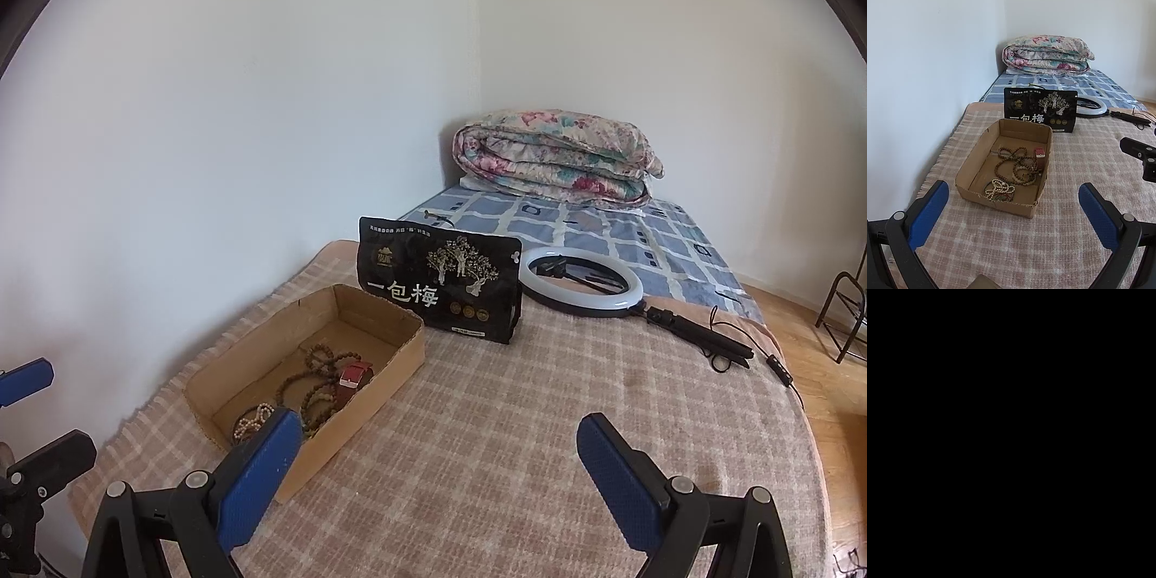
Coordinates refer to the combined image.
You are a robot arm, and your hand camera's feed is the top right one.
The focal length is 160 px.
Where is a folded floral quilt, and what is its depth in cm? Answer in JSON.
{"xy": [1047, 55], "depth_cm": 109.3}
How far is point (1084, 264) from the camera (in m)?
0.196
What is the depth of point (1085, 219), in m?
0.272
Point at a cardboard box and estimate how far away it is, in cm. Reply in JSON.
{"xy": [970, 178], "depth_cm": 35.0}
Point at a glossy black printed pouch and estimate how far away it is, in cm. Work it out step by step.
Pixel: (1039, 109)
Edges: (1003, 106), (1076, 112)
Apparent size = √((1076 − 1003)² + (112 − 106)²) = 73 px
Real size ≈ 23.3 cm
Distance from the camera = focal length × real size ÷ apparent size = 160 × 23.3 ÷ 73 = 51.1 cm
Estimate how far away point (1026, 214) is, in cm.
27.5
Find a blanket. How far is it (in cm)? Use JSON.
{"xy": [1063, 232], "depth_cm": 25.7}
